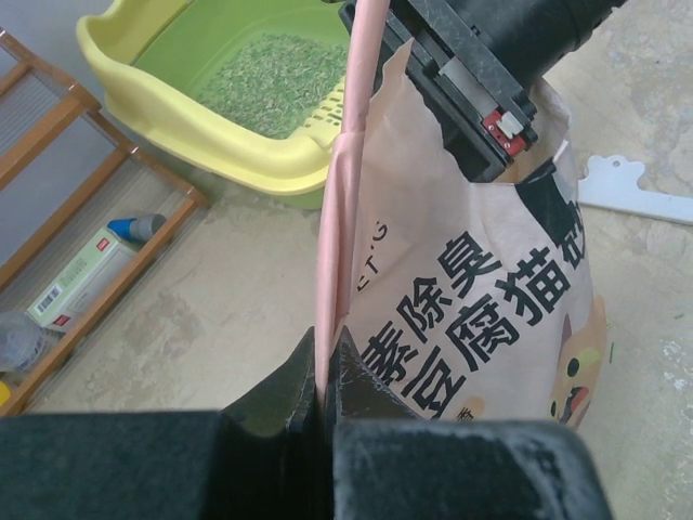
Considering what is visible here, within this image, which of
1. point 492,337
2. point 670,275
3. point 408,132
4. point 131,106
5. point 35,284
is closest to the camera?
point 408,132

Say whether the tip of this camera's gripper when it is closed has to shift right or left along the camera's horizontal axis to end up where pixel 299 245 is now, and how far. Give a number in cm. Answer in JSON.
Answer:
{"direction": "left", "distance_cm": 4.7}

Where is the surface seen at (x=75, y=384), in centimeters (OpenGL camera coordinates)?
(-29.3, -12.7, -44.0)

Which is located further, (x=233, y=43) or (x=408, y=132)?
(x=233, y=43)

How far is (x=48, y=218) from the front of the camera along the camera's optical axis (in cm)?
55.2

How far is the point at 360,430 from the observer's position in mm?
34

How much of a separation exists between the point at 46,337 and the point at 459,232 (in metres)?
0.447

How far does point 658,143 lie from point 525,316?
318 mm

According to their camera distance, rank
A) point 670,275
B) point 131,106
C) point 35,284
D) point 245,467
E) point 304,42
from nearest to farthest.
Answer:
point 245,467 < point 670,275 < point 131,106 < point 35,284 < point 304,42

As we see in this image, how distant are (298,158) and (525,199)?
227mm

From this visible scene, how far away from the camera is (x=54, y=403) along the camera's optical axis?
436 millimetres

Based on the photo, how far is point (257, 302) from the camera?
42.4cm

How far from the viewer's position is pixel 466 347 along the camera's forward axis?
0.181m

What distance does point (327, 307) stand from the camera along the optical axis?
110mm

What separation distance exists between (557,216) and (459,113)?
0.199 feet

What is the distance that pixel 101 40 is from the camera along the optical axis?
44.8 centimetres

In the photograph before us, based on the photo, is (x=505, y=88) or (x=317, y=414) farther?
(x=505, y=88)

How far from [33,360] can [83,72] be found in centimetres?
35.9

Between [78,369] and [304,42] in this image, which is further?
[304,42]

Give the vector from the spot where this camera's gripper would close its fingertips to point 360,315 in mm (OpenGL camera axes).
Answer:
(11, 5, -10)

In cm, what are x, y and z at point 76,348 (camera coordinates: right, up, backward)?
(-29.9, -9.2, -45.2)

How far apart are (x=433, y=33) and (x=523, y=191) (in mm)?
75

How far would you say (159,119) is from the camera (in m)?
0.414

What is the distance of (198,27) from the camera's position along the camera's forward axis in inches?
22.16

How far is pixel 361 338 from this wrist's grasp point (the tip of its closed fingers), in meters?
0.017

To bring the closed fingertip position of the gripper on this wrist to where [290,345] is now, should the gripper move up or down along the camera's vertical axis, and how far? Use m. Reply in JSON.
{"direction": "down", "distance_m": 0.051}

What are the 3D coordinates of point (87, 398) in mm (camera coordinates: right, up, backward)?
(-273, -138, -429)
